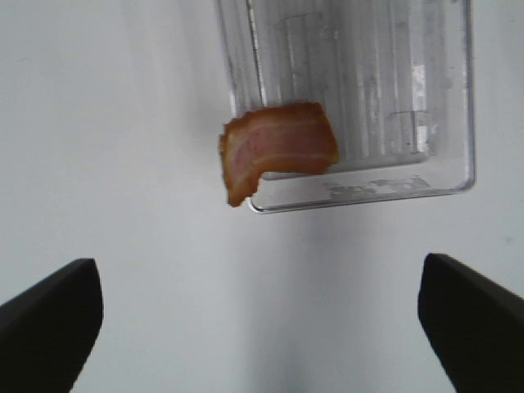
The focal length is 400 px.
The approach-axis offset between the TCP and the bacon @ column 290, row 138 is 16.4 cm.
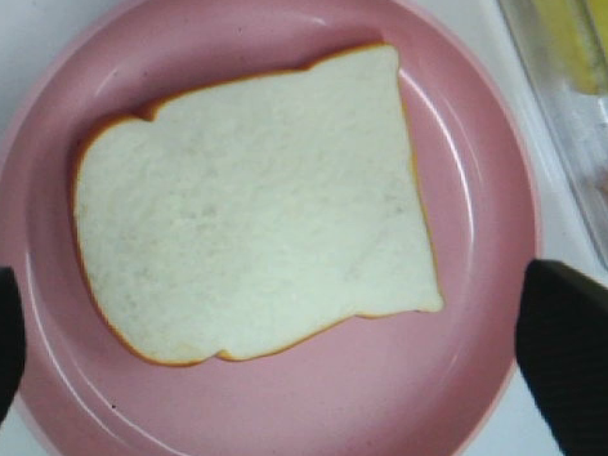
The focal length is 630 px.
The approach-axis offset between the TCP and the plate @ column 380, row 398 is 11.1 cm.
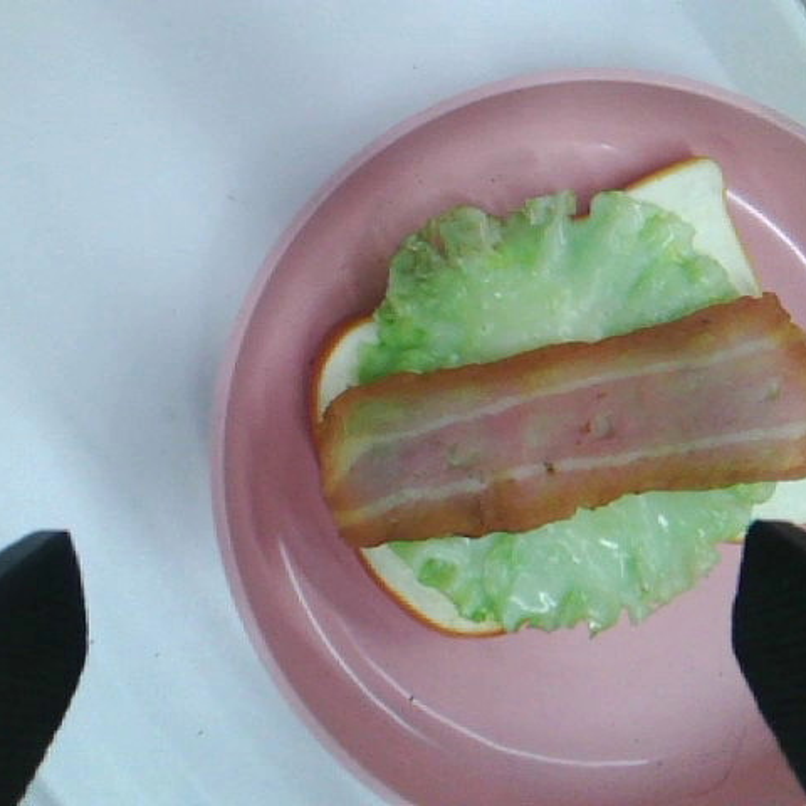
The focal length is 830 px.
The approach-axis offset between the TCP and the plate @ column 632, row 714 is 8.8 cm.
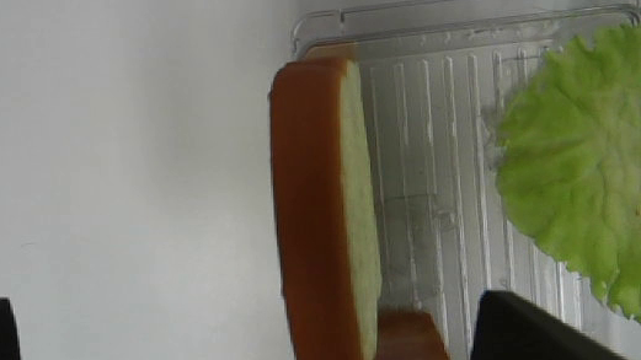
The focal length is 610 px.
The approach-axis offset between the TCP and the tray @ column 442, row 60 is 18.3 cm.
